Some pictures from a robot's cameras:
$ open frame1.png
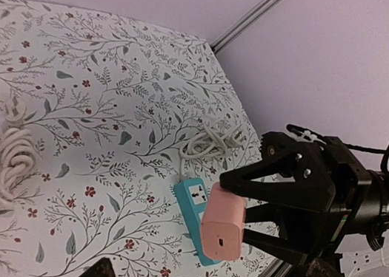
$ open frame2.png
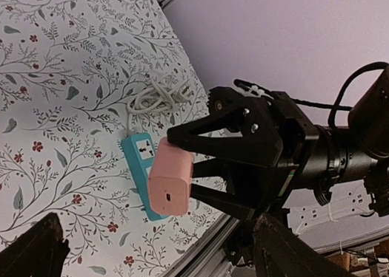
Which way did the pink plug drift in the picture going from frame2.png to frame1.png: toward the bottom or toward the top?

toward the bottom

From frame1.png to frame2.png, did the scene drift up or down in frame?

up

